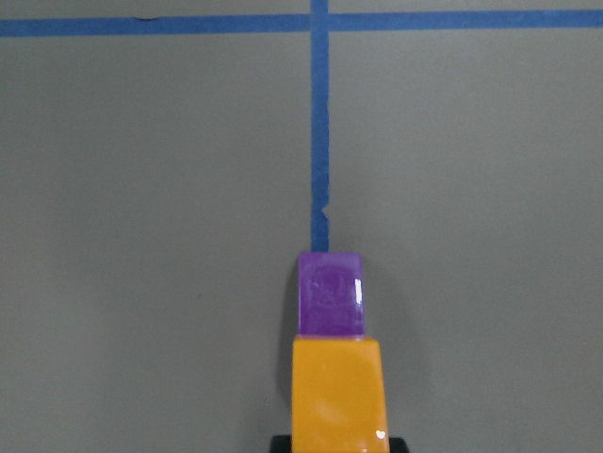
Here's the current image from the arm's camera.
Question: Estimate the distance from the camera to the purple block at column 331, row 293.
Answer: 20.2 cm

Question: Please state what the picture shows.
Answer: The picture shows a purple block and an orange block on a grey surface marked with blue lines.

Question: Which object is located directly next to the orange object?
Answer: The purple block

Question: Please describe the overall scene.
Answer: A plain grey surface is marked with blue lines that meet in a T shape. A purple block and an orange block are lined up with the vertical line, with the orange one at the bottom edge of the view. Small dark parts are visible on either side of the orange block at the bottom edge.

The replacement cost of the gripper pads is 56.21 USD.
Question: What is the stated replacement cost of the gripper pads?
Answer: 56.21 USD

